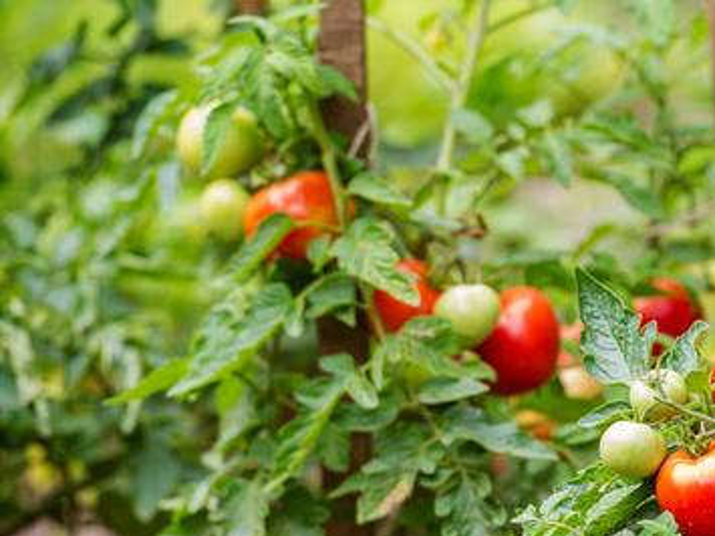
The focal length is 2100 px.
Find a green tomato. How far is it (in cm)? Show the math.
Position in the image: (230, 146)
Endpoints: (176, 142), (262, 146)
Span in pixels = sqrt((262 - 176)**2 + (146 - 142)**2) = 86 px
Real span ~ 5.8 cm
Distance = focal length * real span / span in pixels = 2100 * 5.8 / 86 = 141.6 cm
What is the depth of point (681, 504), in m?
1.122
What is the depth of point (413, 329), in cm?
134.0
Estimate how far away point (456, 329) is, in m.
1.354
